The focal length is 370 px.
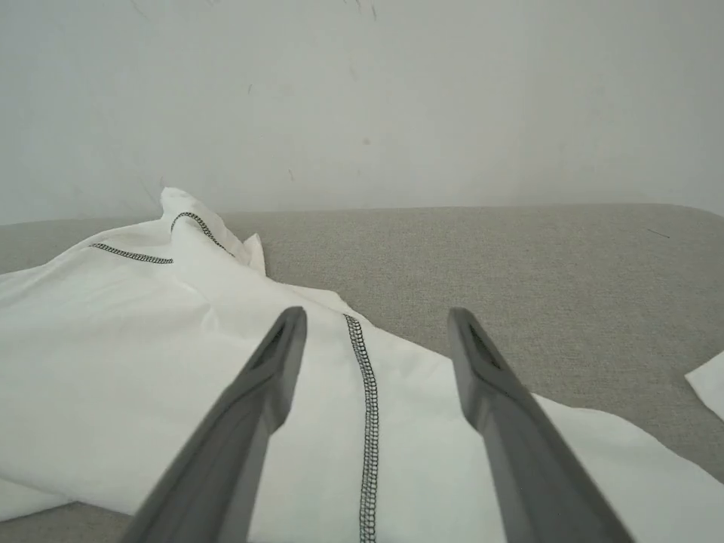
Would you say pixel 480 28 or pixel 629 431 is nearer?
pixel 629 431

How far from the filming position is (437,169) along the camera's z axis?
1.793ft

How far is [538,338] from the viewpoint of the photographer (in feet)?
0.847

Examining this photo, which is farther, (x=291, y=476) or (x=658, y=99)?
(x=658, y=99)

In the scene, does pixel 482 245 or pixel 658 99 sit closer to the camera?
pixel 482 245

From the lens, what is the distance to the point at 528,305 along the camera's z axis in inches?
11.26

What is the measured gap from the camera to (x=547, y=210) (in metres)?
0.426

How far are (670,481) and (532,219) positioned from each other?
29.8 centimetres

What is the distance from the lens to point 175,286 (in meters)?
0.302

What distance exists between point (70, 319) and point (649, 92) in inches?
25.48

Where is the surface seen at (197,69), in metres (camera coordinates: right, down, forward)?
(-0.224, -0.274, 0.507)

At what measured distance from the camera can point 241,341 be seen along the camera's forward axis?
25.8 centimetres

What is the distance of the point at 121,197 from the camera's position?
26.39 inches

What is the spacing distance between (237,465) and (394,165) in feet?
1.736

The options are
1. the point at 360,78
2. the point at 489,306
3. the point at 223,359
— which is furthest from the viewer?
the point at 360,78

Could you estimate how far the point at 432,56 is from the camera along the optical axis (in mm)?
453

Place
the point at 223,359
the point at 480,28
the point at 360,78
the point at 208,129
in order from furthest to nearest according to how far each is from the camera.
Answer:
the point at 208,129
the point at 360,78
the point at 480,28
the point at 223,359

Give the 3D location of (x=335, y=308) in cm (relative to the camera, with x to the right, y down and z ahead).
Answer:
(-2.1, 3.0, 29.4)

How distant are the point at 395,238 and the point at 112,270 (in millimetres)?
257

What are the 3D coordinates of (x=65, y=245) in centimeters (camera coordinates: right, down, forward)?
(-35.5, -3.1, 45.0)

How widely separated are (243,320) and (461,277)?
0.591ft

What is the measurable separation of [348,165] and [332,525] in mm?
482

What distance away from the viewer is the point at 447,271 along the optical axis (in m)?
0.328
